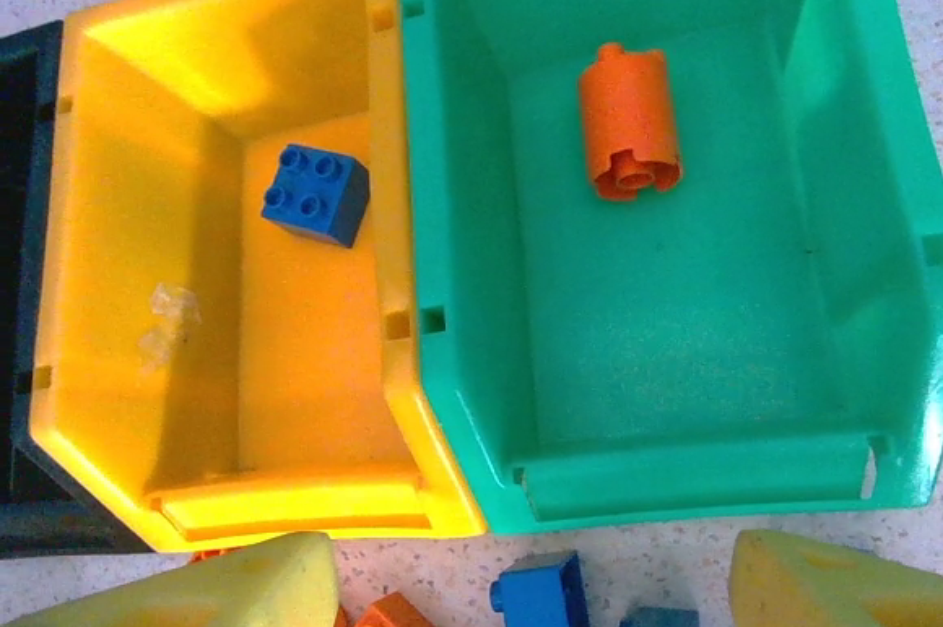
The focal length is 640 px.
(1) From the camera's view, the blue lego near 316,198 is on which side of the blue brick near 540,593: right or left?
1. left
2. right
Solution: 1.
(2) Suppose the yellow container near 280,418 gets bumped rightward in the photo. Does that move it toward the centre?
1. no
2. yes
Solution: 2.
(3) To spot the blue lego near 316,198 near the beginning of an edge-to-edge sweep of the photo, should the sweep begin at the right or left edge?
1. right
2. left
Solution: 2.
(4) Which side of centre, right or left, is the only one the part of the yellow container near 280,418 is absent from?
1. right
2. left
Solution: 1.
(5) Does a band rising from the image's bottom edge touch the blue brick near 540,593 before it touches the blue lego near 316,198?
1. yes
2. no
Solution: 1.
